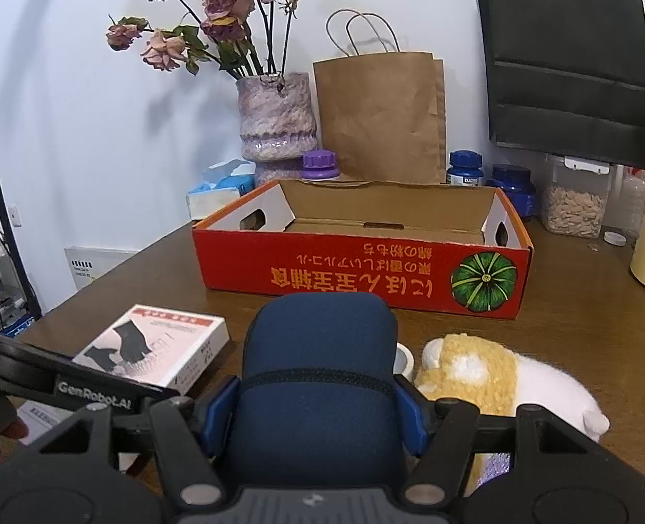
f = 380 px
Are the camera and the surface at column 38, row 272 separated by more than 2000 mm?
no
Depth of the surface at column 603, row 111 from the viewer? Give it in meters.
approx. 0.403 m
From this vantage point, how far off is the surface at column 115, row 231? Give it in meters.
approx. 0.989 m
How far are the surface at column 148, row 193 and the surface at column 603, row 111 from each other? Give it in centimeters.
approx. 96.9 cm
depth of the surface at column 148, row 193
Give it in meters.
approx. 0.889 m
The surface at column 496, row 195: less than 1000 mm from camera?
yes
